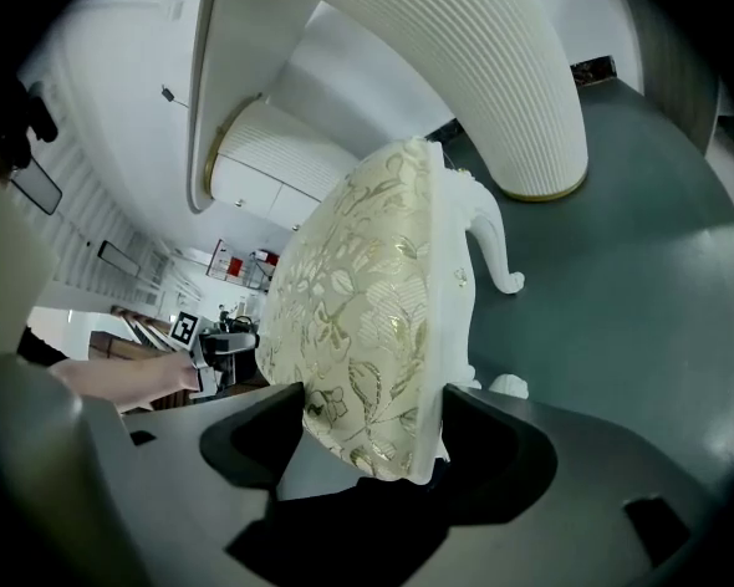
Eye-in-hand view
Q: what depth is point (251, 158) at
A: 42.4 cm
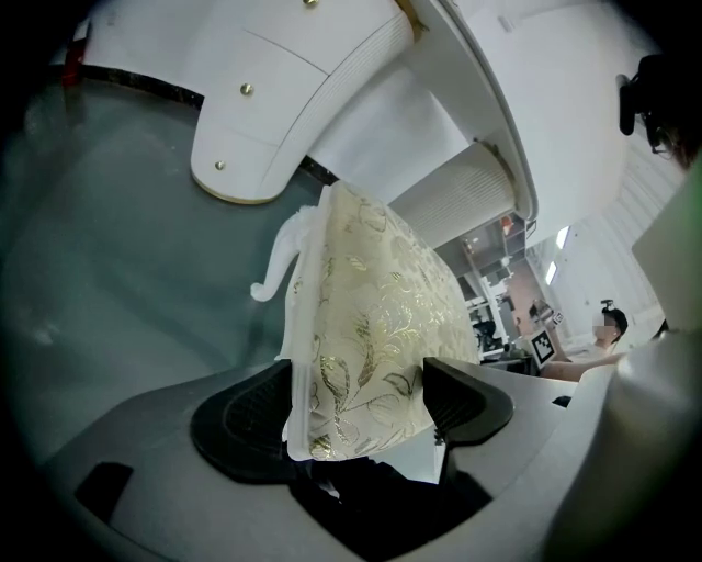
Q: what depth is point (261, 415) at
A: 6.3 cm
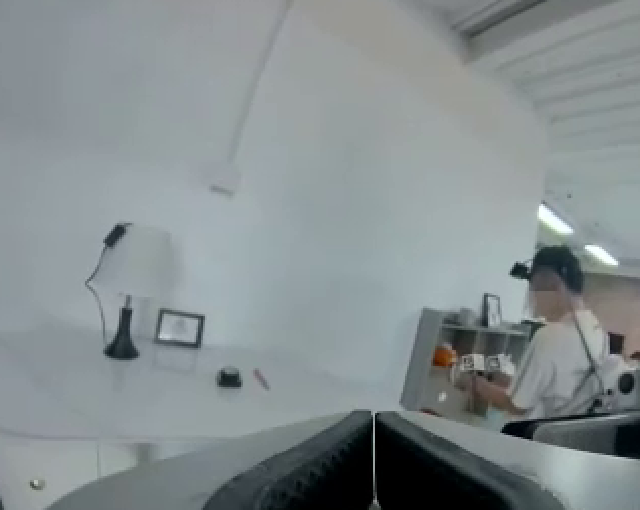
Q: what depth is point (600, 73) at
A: 122.0 cm
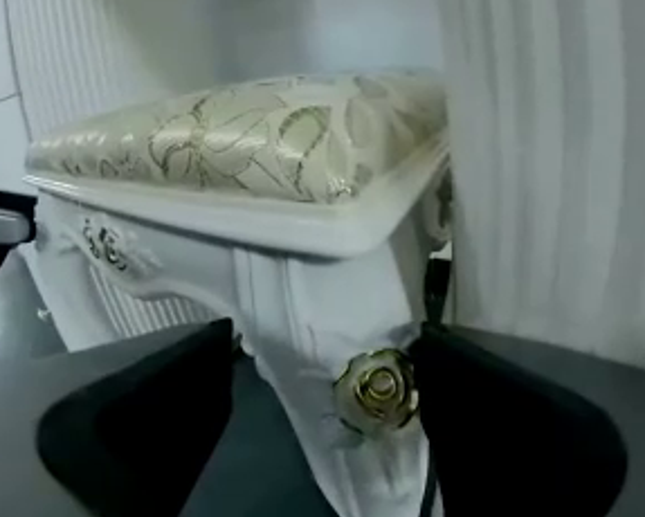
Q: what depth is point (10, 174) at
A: 32.2 cm
